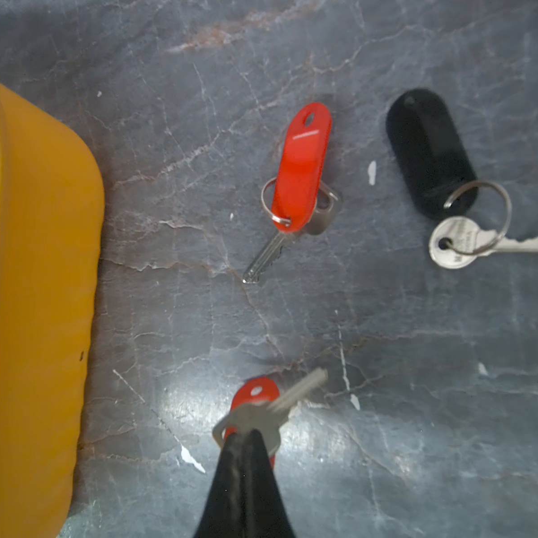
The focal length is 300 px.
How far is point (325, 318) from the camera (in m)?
0.13
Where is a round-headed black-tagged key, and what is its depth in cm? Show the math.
Position in the image: (436, 167)
Opposite edges: (406, 92), (454, 215)
Span in pixels = √((454 − 406)² + (215 − 92)²) = 132 px
True span ≈ 4.8 cm
Distance from the camera = focal length × true span / span in pixels = 300 × 4.8 / 132 = 10.9 cm
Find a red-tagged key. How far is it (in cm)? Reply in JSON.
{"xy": [301, 167], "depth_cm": 11.9}
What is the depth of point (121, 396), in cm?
16.0
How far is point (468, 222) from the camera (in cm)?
11.1
